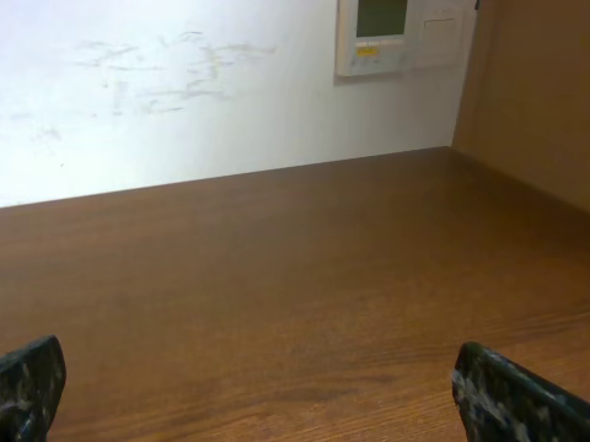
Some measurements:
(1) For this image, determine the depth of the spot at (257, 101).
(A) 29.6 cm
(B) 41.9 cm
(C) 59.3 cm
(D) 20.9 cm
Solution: (C)
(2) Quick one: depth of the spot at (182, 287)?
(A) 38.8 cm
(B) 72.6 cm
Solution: (A)
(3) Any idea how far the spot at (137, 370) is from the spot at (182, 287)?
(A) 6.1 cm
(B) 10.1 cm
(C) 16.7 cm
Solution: (B)
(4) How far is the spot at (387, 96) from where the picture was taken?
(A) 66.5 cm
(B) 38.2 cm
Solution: (A)
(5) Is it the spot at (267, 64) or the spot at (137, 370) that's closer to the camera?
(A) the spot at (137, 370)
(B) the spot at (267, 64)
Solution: (A)
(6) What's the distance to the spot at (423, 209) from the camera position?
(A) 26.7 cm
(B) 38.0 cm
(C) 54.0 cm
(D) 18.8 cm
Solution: (C)
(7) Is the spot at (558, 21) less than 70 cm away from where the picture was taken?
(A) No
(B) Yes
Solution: (B)
